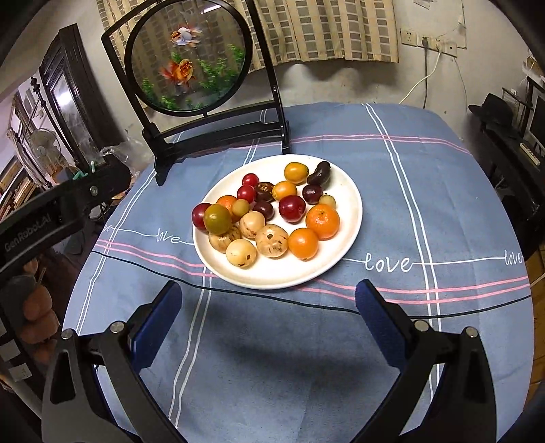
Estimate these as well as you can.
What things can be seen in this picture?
There is a table with a patterned blue cloth, a white dish of fruit and other round items, a round panel in a black stand, a curtain, wall sockets with cables, and black gripper parts.
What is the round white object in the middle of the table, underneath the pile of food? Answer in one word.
Plate
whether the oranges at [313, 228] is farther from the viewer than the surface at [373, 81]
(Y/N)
N.
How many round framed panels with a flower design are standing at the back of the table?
There is one round framed panel with a flower design.
